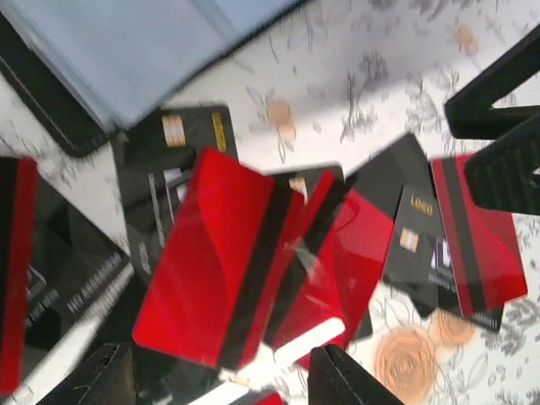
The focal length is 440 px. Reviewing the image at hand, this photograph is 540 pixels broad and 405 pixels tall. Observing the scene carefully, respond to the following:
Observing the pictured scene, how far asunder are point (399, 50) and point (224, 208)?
13.7 cm

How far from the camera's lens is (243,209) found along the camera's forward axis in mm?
194

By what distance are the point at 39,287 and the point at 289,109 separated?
134mm

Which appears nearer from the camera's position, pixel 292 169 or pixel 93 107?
pixel 93 107

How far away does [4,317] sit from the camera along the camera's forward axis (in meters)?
0.147

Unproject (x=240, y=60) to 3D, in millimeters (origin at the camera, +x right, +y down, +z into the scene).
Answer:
(-14, -65, 204)

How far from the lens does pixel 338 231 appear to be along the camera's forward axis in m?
0.217

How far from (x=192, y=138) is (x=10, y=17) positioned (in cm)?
8.2

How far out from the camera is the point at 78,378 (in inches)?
2.76

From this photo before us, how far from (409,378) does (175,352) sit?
0.123 metres

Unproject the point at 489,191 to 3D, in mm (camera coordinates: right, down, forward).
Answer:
(61, -3, 131)

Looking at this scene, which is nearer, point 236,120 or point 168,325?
point 168,325

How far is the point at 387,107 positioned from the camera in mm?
241

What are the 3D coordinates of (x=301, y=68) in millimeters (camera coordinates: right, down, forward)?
(15, -65, 219)

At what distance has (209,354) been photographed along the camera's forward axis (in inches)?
7.09

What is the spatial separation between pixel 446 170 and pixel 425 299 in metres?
0.071

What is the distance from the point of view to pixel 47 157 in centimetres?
16.1

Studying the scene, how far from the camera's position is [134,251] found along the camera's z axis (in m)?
0.172

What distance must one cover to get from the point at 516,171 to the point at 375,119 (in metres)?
0.116

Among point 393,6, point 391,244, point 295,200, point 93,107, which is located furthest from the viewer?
point 393,6

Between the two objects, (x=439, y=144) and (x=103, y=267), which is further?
(x=439, y=144)

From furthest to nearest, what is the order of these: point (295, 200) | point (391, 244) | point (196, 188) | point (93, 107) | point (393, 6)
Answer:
point (393, 6) → point (391, 244) → point (295, 200) → point (196, 188) → point (93, 107)

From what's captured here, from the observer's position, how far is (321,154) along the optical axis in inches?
8.60
